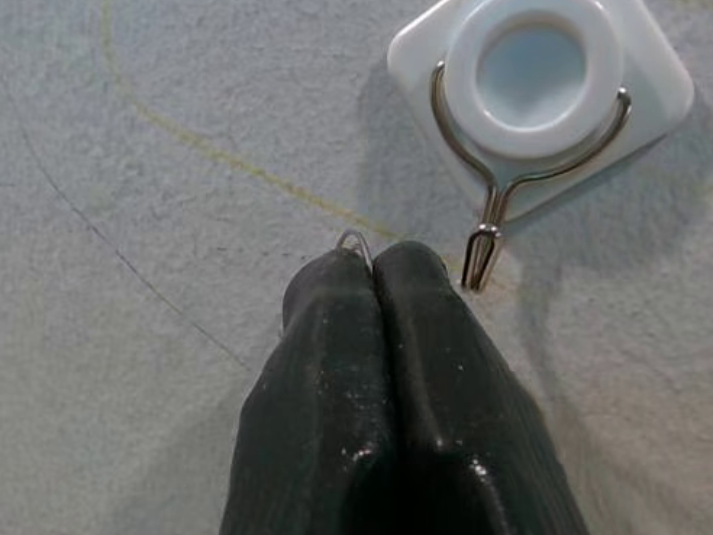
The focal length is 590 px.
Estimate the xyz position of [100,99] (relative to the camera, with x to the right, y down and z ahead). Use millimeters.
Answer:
(-64, -42, 141)

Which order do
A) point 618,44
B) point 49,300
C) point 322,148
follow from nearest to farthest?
point 618,44
point 322,148
point 49,300

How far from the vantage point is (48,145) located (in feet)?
0.485

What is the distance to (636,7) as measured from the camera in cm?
10.4

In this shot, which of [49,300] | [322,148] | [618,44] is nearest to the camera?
[618,44]

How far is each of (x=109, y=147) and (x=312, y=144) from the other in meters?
0.054

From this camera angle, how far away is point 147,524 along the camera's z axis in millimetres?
162

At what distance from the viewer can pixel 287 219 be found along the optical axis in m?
0.134

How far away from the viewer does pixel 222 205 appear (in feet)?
0.454

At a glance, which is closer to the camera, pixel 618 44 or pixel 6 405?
pixel 618 44

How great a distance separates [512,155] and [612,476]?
0.231ft

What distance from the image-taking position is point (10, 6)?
0.143m

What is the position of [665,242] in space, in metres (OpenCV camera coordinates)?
(0.059, -0.005, 0.114)

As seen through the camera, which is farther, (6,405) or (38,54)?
(6,405)

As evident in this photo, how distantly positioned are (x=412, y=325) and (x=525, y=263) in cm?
5.6

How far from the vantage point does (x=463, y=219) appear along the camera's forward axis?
12.3 cm

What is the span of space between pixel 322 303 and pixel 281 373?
12 mm

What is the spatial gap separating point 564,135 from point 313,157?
5.2 cm

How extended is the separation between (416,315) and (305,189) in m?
0.064

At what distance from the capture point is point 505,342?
125mm

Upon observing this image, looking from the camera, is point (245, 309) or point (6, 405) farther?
point (6, 405)

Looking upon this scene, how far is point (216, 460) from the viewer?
0.153 meters

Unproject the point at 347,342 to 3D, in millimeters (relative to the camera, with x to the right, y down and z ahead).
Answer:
(-1, 9, 69)
